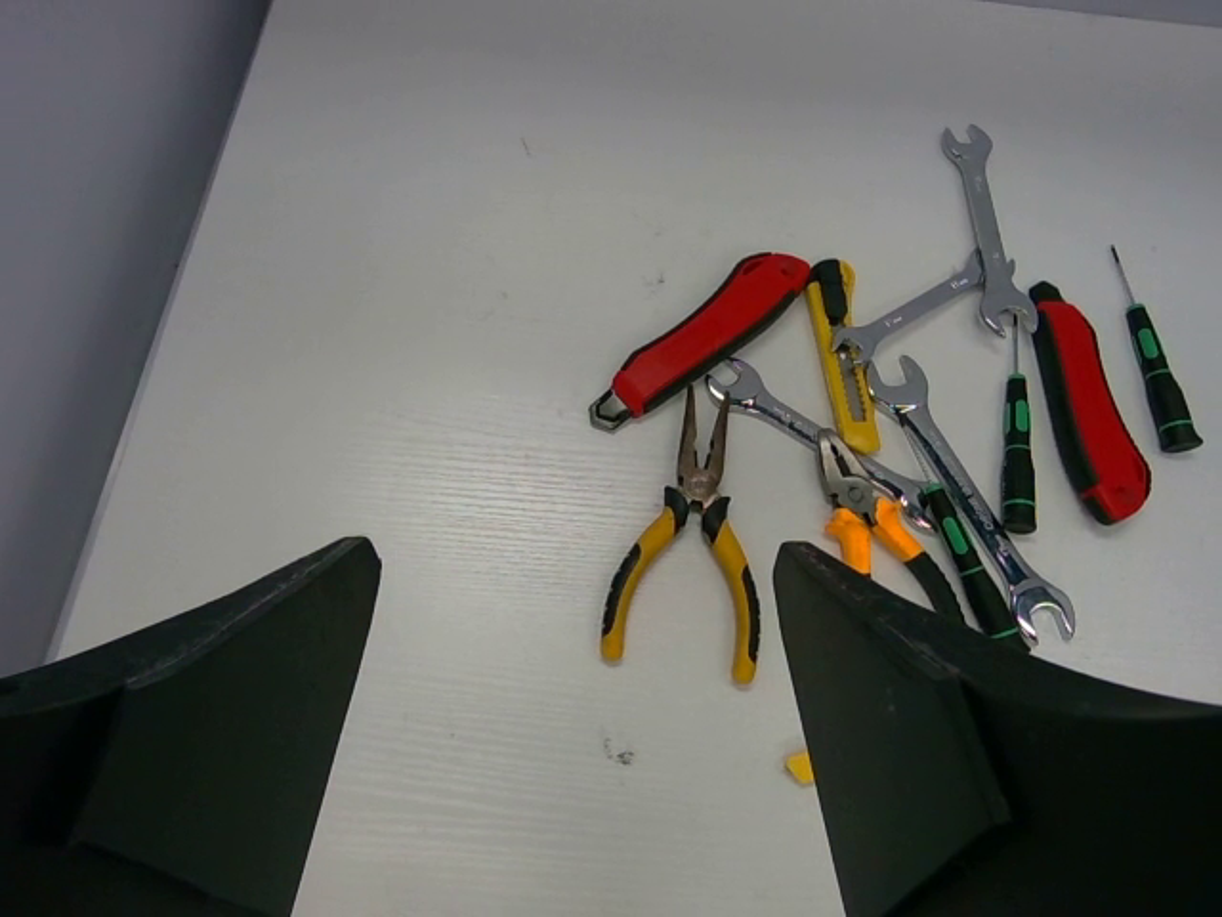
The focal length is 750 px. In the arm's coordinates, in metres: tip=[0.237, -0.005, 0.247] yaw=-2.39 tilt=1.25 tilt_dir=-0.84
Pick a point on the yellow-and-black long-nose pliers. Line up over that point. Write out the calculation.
Yellow-and-black long-nose pliers: at (697, 482)
Going straight down, the gripper lands at: (565, 679)
Gap right in the image ≈ 0.069 m
Gap up in the image ≈ 0.104 m
Image right, in the arm's axes = (cos(yaw), sin(yaw)) = (cos(-2.39), sin(-2.39)) = (-0.731, -0.683)
Image up, in the arm's axes = (-sin(yaw), cos(yaw)) = (0.683, -0.731)
Move = gap right × image right + gap up × image up = 0.069 × (-0.731, -0.683) + 0.104 × (0.683, -0.731) = (0.021, -0.123) m
Target = tip + move = (0.237, -0.005) + (0.021, -0.123) = (0.258, -0.128) m
Length of the move = √(0.021² + (-0.123)²) = 0.125 m
Lined up already (within 0.02 m)? 0.125 ≥ 0.02, so no
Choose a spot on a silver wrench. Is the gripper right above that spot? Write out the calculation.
Silver wrench: at (1003, 300)
Going straight down, the gripper lands at: (565, 679)
Gap right in the image ≈ 0.261 m
Gap up in the image ≈ 0.225 m
Image right, in the arm's axes = (cos(yaw), sin(yaw)) = (cos(-2.39), sin(-2.39)) = (-0.731, -0.683)
Image up, in the arm's axes = (-sin(yaw), cos(yaw)) = (0.683, -0.731)
Move = gap right × image right + gap up × image up = 0.261 × (-0.731, -0.683) + 0.225 × (0.683, -0.731) = (-0.037, -0.343) m
Target = tip + move = (0.237, -0.005) + (-0.037, -0.343) = (0.200, -0.348) m
Length of the move = √((-0.037)² + (-0.343)²) = 0.345 m
Lined up (within 0.02 m)? 0.345 ≥ 0.02, so no
